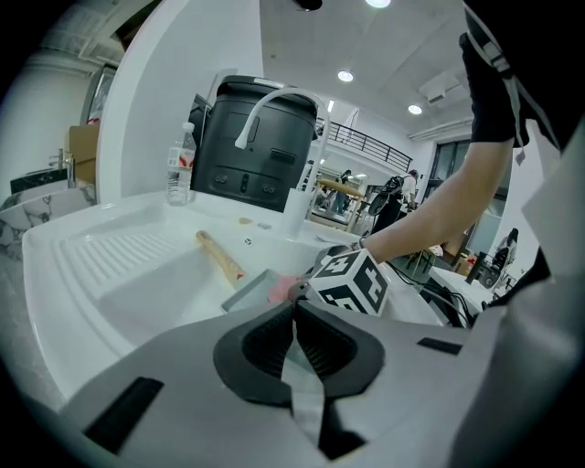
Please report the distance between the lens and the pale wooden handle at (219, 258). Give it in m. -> Approximately 0.287 metres.
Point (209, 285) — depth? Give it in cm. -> Depth: 28.6 centimetres.
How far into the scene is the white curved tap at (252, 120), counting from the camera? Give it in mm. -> About 284 millimetres.
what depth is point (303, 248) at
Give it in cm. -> Roughly 33.6 centimetres.
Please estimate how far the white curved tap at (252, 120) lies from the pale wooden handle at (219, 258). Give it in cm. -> Just about 35.0 centimetres.
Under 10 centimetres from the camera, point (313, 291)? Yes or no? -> no
